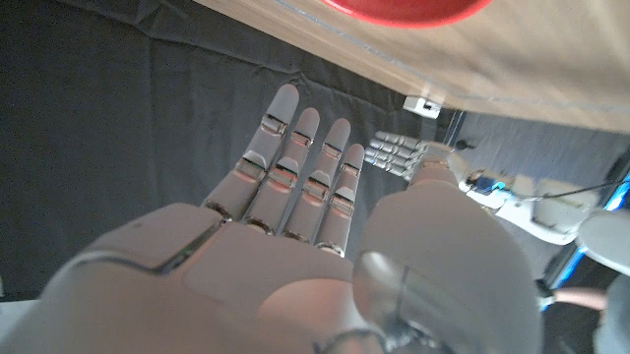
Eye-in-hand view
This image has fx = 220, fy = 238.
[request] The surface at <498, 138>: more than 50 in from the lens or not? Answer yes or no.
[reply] Yes
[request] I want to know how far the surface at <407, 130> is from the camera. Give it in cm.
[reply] 95.4
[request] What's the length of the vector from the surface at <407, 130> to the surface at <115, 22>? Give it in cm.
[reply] 97.8
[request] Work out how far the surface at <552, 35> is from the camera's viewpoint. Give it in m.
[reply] 0.259
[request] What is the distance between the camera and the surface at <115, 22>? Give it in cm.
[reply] 51.6
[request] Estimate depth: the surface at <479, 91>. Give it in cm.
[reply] 55.8
